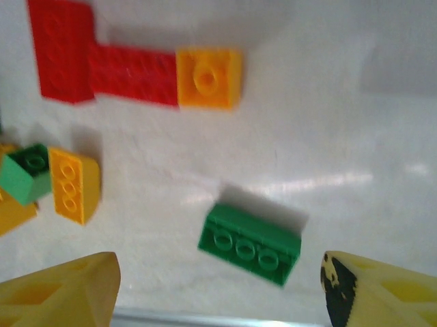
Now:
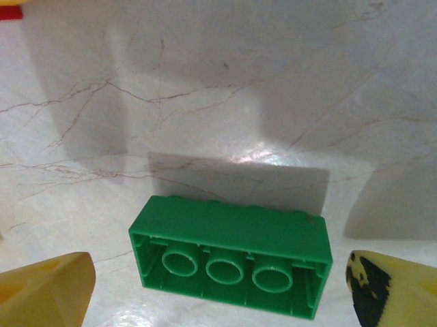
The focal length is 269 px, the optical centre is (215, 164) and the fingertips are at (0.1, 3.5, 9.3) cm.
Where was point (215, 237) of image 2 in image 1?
[246, 227]
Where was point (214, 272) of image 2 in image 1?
[240, 251]
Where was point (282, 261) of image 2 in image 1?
[275, 252]
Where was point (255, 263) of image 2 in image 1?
[262, 250]
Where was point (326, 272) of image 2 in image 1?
[295, 262]
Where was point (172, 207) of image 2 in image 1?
[228, 210]
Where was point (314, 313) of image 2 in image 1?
[284, 284]
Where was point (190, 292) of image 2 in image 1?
[222, 256]
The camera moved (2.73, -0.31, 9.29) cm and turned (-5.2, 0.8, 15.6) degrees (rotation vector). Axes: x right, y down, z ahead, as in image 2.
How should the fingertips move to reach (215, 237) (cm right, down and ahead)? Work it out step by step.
Same point in image 1: (246, 227)
Lens distortion: small
Corrected for the turn = (246, 227) rotated by (5.2, -0.8, -15.6) degrees = (254, 192)
Shift in y = 192 − 237 = -45 px
Pixels from centre = 192 − 164 = 28 px
Depth = (focal length × move down − pixels from centre × move ahead) / shift = (269 × (-0.31) − 28 × 9.29) / (-45) = (-83.39 − 260.12) / (-45) = -343.51 / (-45) = 7.6 cm
Right of the camera = (x − centre x) × depth / focal length = (215 − 215) × 7.6 / 269 = 0.0 cm
Down from the camera = (y − centre y) × depth / focal length = (237 − 164) × 7.6 / 269 = 2.1 cm
Offset = (right, down, depth) − fingertips = (0.0, 2.1, 7.6) − (0.1, 3.5, 9.3) = (-0.1, -1.4, -1.7) cm
Is that point where the fingertips would close? no
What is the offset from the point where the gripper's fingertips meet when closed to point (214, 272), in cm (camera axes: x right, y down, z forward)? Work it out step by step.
Same point in image 1: (240, 251)
Lens distortion: small
Corrected for the turn = (240, 251) rotated by (5.2, -0.8, -15.6) degrees = (254, 216)
Shift in y = 216 − 272 = -56 px
Pixels from centre = 216 − 164 = 52 px
Depth = (focal length × move down − pixels from centre × move ahead) / shift = (269 × (-0.31) − 52 × 9.29) / (-56) = (-83.39 − 483.08) / (-56) = -566.47 / (-56) = 10.1 cm
Right of the camera = (x − centre x) × depth / focal length = (214 − 215) × 10.1 / 269 = 0.0 cm
Down from the camera = (y − centre y) × depth / focal length = (272 − 164) × 10.1 / 269 = 4.1 cm
Offset = (right, down, depth) − fingertips = (0.0, 4.1, 10.1) − (0.1, 3.5, 9.3) = (-0.1, 0.6, 0.8) cm
Is that point where the fingertips would close? yes
